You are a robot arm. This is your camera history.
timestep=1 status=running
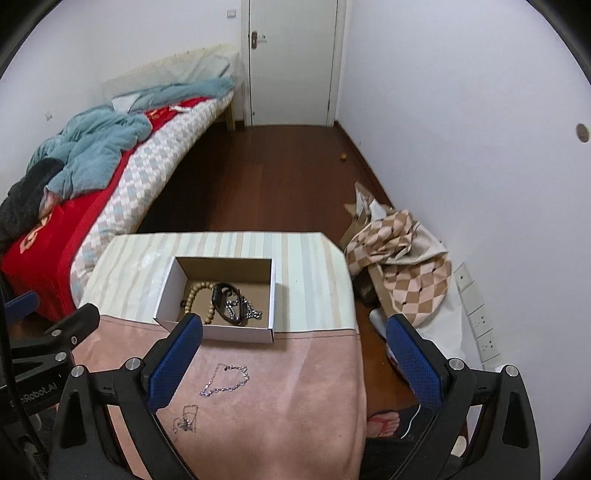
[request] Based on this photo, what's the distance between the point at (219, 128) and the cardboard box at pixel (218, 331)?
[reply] 2.33 m
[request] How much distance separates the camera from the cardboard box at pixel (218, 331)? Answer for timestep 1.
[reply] 0.29 m
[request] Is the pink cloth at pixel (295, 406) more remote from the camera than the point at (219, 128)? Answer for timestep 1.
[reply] No
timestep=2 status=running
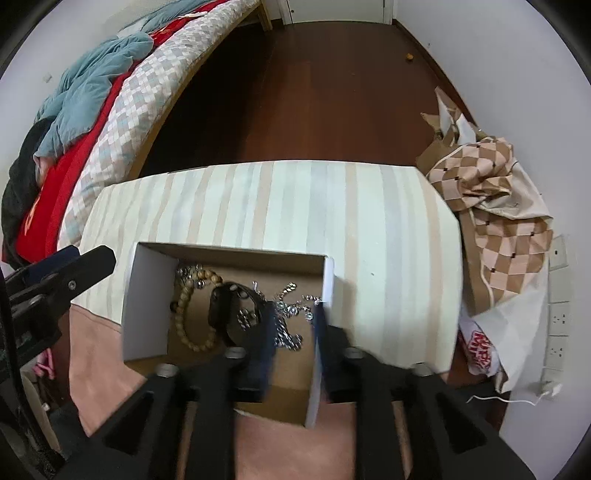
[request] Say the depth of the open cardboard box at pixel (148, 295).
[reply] 0.19 m
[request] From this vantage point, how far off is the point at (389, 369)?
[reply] 0.07 m
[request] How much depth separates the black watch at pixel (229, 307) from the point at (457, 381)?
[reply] 0.27 m
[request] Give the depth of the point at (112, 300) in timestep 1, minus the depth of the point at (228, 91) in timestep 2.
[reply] -0.60 m
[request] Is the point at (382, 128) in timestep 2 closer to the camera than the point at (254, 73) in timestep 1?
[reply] Yes
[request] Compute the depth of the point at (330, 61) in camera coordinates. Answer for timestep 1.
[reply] 1.54 m
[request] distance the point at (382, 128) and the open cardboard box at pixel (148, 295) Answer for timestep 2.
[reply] 0.92 m
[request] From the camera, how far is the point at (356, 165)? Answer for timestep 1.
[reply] 1.59 m
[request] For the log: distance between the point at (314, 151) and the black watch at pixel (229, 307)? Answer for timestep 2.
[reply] 0.71 m
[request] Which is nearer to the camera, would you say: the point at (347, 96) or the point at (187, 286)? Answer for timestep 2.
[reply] The point at (187, 286)
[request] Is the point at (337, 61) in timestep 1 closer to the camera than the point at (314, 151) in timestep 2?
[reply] No
